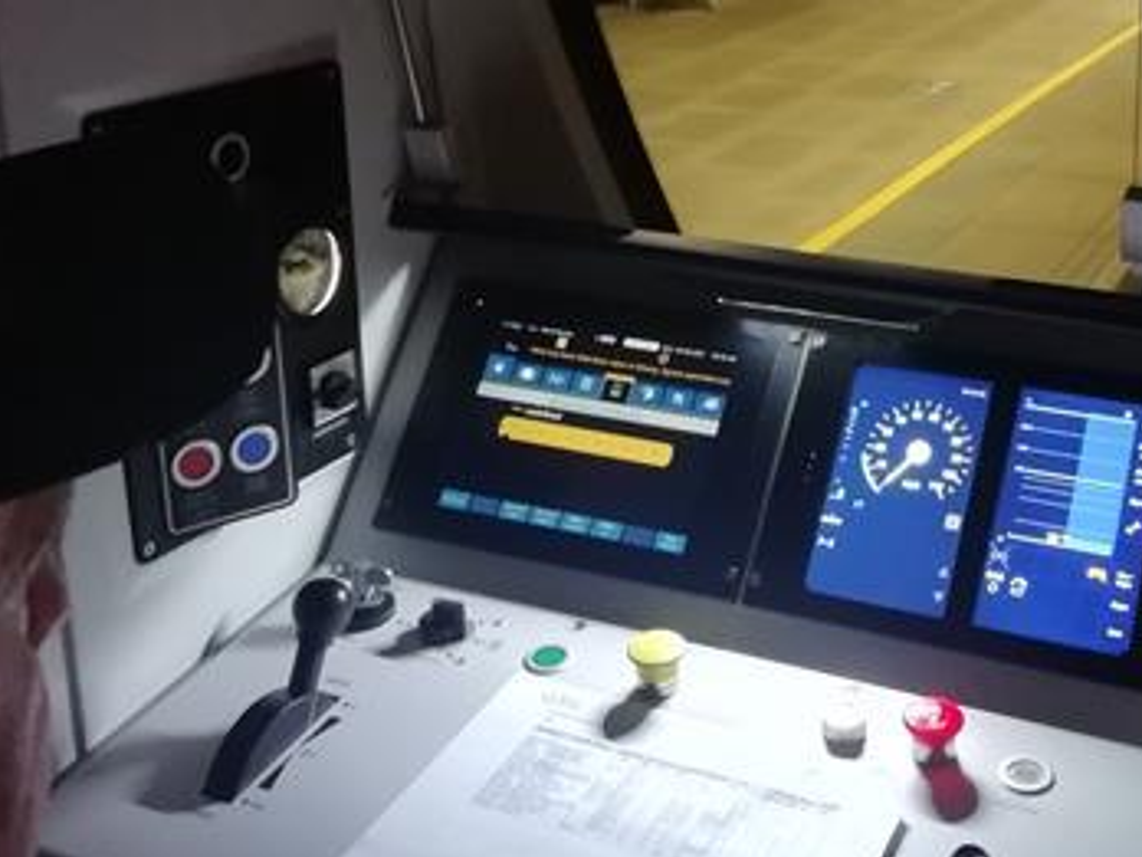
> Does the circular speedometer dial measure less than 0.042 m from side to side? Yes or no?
no
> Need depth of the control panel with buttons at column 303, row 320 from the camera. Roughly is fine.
approx. 1.6 m
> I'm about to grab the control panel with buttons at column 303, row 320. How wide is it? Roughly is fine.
approx. 0.2 m
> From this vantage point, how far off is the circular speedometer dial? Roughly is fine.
approx. 1.5 m
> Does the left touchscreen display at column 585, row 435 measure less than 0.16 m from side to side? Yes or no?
no
